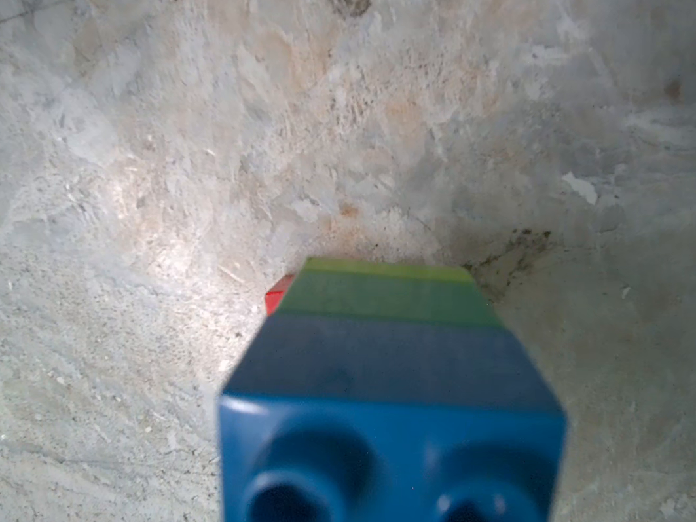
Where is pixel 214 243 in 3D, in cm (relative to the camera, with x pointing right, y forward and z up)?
(-3.9, 13.1, 0.5)

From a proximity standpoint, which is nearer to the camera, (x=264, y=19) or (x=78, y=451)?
(x=264, y=19)

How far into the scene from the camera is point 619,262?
12.4 centimetres

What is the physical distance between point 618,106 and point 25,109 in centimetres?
16.3

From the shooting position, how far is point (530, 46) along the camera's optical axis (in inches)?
4.54

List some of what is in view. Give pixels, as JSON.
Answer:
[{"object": "dark-blue brick", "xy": [391, 490]}]

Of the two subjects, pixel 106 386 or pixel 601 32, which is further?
pixel 106 386

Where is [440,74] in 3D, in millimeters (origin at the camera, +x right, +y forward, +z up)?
(25, 118, 46)

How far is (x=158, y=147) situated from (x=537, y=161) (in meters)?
0.106

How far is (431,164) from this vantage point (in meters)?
0.123

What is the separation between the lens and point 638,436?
134mm

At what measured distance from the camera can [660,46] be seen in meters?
0.113

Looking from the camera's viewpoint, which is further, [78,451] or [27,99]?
[78,451]

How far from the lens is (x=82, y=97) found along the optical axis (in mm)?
126

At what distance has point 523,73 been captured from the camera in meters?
0.117

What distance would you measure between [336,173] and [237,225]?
0.032m

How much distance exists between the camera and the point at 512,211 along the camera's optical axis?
12.3 centimetres

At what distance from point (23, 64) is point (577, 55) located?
151 millimetres
